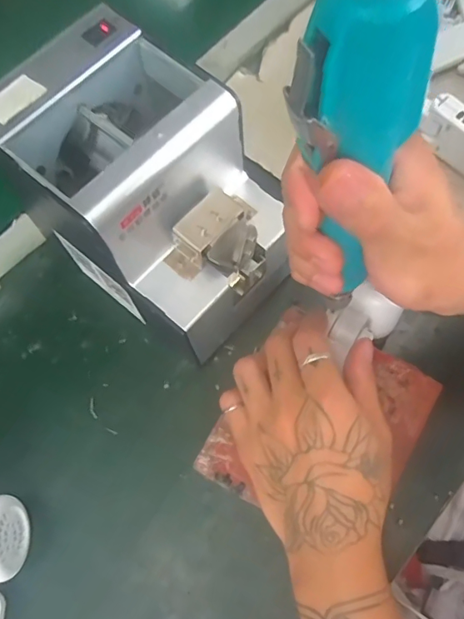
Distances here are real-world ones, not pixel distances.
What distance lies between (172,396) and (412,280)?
22.1cm

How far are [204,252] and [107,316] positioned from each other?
0.445ft

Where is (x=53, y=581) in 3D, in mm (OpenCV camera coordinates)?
(-127, 195, 323)

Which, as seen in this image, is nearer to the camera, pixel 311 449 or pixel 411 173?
pixel 411 173

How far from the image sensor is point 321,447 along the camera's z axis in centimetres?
25.9

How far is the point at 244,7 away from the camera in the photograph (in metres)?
1.12

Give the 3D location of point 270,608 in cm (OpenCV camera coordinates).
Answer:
(2.7, 21.7, 31.0)

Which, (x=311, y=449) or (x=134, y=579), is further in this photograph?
(x=134, y=579)

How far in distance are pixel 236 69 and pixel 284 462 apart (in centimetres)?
41.5

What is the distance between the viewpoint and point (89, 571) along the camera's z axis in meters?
0.32

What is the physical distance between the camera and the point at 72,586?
320 millimetres

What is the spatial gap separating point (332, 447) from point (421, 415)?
10.3cm

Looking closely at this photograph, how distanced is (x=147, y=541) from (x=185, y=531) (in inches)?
1.11

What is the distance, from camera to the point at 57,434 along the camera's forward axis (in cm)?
38.2

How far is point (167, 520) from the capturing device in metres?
0.34

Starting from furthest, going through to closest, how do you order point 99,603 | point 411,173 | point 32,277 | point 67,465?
point 32,277, point 67,465, point 99,603, point 411,173

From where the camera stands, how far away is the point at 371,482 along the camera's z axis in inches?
10.16

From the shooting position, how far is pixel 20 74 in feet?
1.11

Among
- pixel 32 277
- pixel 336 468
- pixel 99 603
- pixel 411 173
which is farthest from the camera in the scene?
pixel 32 277

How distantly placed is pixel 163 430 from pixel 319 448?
0.513ft

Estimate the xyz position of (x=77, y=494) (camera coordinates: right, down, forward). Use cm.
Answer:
(-11.8, 14.3, 35.5)

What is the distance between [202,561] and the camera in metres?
0.33

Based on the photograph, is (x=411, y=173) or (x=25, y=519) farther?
(x=25, y=519)
